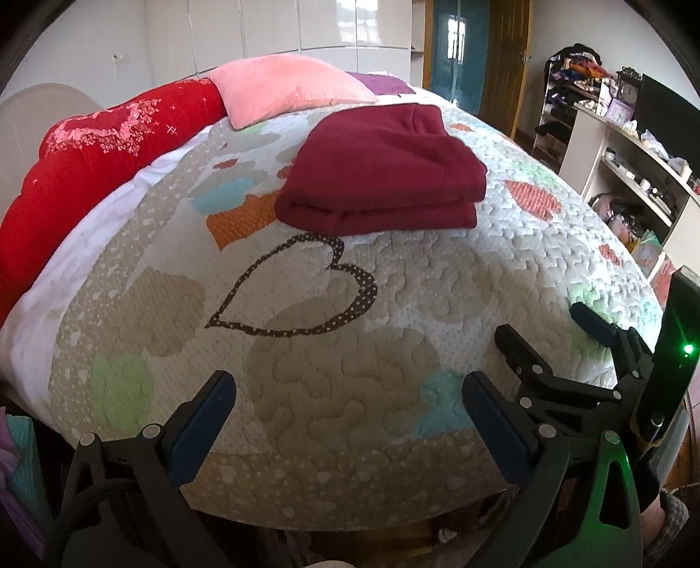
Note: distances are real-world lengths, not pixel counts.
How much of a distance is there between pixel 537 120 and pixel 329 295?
263.8cm

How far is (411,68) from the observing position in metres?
1.75

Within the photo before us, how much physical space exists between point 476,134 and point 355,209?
434 mm

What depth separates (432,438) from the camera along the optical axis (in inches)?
5.15

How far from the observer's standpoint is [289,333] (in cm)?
17.4

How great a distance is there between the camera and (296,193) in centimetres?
19.8

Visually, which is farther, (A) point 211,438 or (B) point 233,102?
(B) point 233,102

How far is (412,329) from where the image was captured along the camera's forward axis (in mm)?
174

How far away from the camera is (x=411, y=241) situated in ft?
0.75

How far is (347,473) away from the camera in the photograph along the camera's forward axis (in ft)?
0.40

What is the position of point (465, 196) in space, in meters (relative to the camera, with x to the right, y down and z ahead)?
(0.098, -0.081, 0.199)

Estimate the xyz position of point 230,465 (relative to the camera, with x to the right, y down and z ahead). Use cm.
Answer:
(-6.8, 9.8, 12.1)

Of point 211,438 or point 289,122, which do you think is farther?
point 289,122

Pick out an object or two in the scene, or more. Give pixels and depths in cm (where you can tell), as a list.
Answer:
- red quilt [101,153]
- dark red garment [385,174]: 19.7 cm
- desk [634,153]
- pink pillow [285,89]: 50.2 cm
- quilted bedspread [328,349]: 16.7 cm

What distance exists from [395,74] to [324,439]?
2.35 meters

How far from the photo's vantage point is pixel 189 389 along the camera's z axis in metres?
0.15

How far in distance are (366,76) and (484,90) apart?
2.56m

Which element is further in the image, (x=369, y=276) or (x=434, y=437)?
(x=369, y=276)
